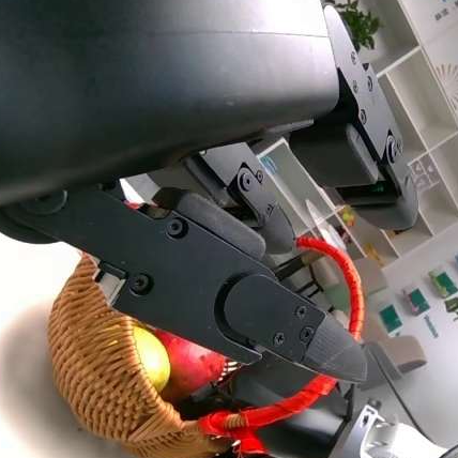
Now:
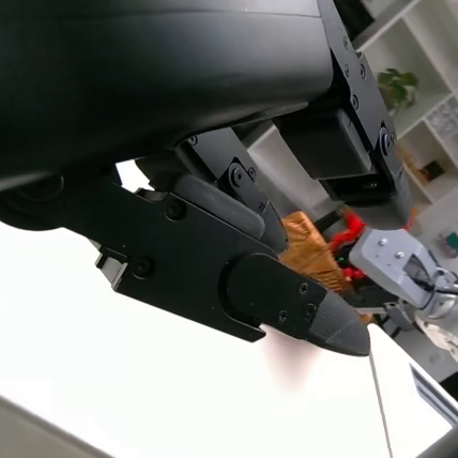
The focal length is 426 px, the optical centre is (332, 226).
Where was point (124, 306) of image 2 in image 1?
[30, 447]
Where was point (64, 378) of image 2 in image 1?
out of view
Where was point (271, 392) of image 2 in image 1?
out of view
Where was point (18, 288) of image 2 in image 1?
out of view
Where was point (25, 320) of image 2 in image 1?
out of view
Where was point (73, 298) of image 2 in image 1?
out of view
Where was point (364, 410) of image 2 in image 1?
out of view
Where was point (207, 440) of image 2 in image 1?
out of view
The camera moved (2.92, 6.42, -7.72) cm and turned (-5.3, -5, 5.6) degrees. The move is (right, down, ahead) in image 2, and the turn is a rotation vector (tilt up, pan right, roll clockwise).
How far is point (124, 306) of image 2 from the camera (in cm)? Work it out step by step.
In image 1: (30, 447)
Lens distortion: small
Corrected for the turn = (30, 447) rotated by (5.3, 5, -5.6) degrees = (113, 413)
Parallax in y = 413 - 306 = 107 px
Pixels from centre = 413 - 226 = 187 px
Depth = (focal length · move down - pixels from centre · move ahead) / parallax = (426 · 6.42 - 187 · (-7.72)) / 107 = (2734.92 - (-1443.64)) / 107 = 4178.56 / 107 = 39.1 cm
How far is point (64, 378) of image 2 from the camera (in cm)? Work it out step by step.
In image 1: out of view, so can't triangulate
Depth ≈ 29.2 cm
